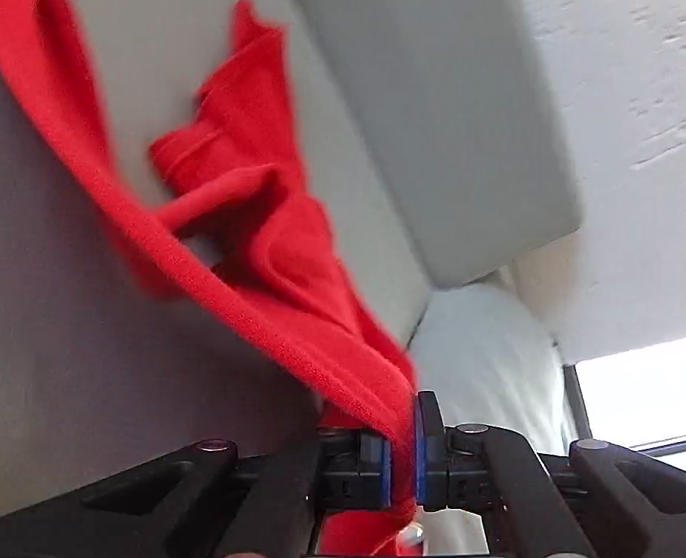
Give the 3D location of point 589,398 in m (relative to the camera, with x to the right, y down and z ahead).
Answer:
(0.592, 0.295, 1.223)

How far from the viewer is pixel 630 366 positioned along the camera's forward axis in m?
1.13

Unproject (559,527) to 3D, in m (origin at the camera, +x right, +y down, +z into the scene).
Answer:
(0.029, 0.035, 0.066)

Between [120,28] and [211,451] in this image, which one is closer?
[211,451]

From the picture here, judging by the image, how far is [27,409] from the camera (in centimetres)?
18.4

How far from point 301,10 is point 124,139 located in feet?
1.25

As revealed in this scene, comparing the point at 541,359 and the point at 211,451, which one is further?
the point at 541,359

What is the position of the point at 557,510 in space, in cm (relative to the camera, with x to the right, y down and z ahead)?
(3.0, 3.4, 7.0)

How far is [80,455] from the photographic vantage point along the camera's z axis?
201 millimetres

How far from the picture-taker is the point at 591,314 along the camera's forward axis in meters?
0.95

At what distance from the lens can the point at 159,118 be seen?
0.32 meters

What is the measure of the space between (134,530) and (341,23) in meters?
0.63

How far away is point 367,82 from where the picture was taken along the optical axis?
2.078 ft

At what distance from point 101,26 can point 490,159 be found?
0.53 metres

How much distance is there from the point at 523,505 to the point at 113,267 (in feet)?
0.69

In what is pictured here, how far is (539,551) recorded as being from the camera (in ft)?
0.20

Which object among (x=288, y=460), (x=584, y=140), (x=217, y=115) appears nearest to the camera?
(x=288, y=460)

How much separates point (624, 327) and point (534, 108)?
510 mm

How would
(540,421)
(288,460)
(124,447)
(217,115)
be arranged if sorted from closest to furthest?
(288,460) < (124,447) < (217,115) < (540,421)

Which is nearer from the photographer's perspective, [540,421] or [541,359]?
[540,421]

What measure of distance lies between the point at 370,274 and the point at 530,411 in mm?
309

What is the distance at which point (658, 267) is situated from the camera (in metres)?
0.86

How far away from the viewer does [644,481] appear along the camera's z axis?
0.258 ft
